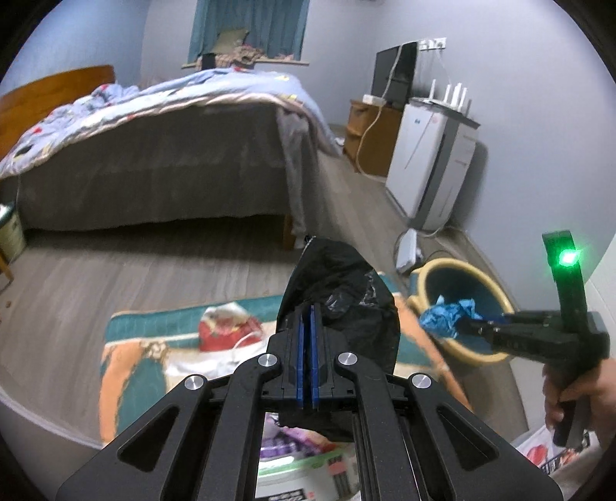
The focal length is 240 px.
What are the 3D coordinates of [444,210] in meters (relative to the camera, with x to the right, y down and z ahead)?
(0.662, -0.213, 1.012)

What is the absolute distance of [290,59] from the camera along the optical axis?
2.20m

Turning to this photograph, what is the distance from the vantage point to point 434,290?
47.6 centimetres

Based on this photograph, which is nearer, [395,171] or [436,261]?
[436,261]

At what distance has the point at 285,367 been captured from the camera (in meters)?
0.08

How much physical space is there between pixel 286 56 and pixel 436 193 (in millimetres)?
2649

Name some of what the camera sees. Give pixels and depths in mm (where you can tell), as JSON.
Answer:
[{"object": "black plastic bag", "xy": [338, 308]}, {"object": "bed", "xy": [154, 170], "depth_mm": 592}, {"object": "patterned rug", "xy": [131, 358], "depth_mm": 243}]

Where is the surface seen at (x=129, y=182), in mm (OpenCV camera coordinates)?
(-599, -240, 599)

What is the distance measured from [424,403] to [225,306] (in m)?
0.27

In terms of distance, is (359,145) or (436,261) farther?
(359,145)

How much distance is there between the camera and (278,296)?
0.37 meters

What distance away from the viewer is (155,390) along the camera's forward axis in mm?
225

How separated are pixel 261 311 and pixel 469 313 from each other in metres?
0.28

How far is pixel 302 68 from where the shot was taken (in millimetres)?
2258

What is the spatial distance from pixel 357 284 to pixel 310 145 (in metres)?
0.54

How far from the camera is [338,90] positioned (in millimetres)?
2452

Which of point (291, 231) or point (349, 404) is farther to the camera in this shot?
point (291, 231)

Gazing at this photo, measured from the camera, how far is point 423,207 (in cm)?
99.4
